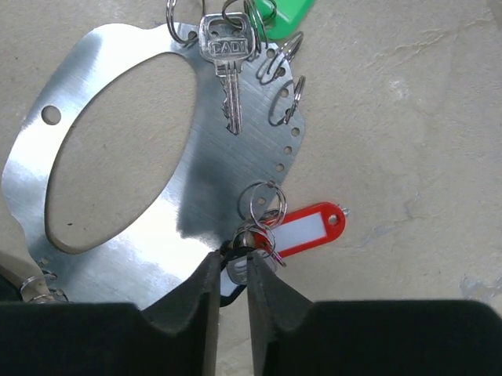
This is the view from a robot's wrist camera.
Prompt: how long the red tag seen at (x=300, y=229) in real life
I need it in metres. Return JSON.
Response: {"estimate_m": 0.04}

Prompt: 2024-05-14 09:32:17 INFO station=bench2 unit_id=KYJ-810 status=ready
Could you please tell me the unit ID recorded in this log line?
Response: The unit ID recorded in the log line is KYJ-810.

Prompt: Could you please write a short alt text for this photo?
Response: A dark gripper reaches over a flat metal key holder with rings, a silver key and coloured tags.

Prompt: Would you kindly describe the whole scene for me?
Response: A flat, shiny metal plate with a large oval opening and small holes along its edge lies on a pale, speckled surface. Metal rings, a silver key, a red tag with a white label and part of a bright green item are on or around it. Dark gripper fingers come in from the bottom of the view, close to the red tag.

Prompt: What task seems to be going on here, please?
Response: Handling tagged keys on a metal key ring

